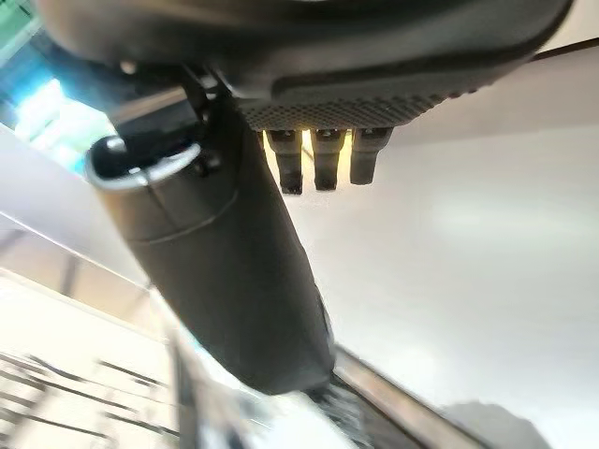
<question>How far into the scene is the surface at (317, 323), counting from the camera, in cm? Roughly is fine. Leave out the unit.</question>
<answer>9</answer>
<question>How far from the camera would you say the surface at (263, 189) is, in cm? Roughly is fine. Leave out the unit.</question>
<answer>6</answer>
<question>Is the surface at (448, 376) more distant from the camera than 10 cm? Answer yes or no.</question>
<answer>yes</answer>
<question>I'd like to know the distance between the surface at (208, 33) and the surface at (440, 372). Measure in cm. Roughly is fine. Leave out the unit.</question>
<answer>21</answer>
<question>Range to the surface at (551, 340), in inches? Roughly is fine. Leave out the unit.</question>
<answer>6</answer>
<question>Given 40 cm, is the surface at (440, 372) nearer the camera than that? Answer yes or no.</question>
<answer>yes</answer>
